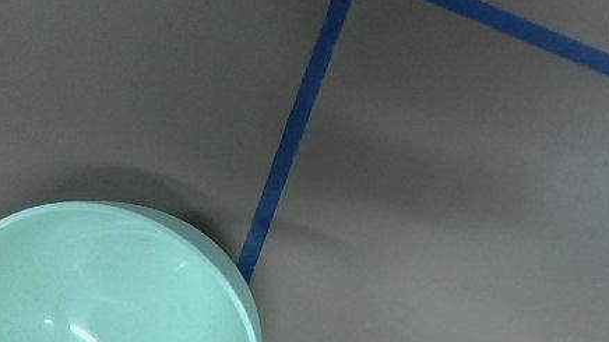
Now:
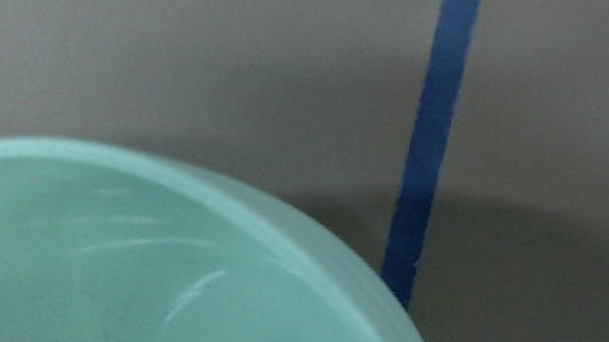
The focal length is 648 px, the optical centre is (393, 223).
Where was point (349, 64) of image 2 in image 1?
[230, 160]
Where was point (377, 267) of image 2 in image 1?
[234, 263]
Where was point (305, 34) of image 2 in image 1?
[209, 141]
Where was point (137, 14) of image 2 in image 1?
[119, 114]
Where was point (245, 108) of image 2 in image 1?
[173, 173]
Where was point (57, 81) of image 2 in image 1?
[71, 141]
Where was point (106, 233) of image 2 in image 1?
[93, 232]
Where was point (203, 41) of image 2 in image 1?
[154, 135]
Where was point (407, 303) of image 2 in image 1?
[247, 284]
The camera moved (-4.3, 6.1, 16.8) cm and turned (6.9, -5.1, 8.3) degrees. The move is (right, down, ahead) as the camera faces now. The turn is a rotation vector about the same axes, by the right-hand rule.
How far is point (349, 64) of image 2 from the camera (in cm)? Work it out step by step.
Match in image 1: (230, 160)
Lens distortion: small
Corrected for the turn = (230, 160) rotated by (-6.9, 5.1, -8.3) degrees = (289, 258)
Parallax in y = 258 - 64 = 194 px
Pixels from centre = 258 - 223 = 35 px
Depth = (focal length · move down - pixels from centre · move ahead) / parallax = (648 · 6.1 - 35 · 16.8) / 194 = (3952.8 - 588) / 194 = 3364.8 / 194 = 17.3 cm
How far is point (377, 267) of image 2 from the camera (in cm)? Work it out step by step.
Match in image 1: (234, 263)
Lens distortion: small
Corrected for the turn = (234, 263) rotated by (-6.9, 5.1, -8.3) degrees = (305, 359)
Parallax in y = 359 - 267 = 92 px
Pixels from centre = 359 - 223 = 136 px
Depth = (focal length · move down - pixels from centre · move ahead) / parallax = (648 · 6.1 - 136 · 16.8) / 92 = (3952.8 - 2284.8) / 92 = 1668 / 92 = 18.1 cm
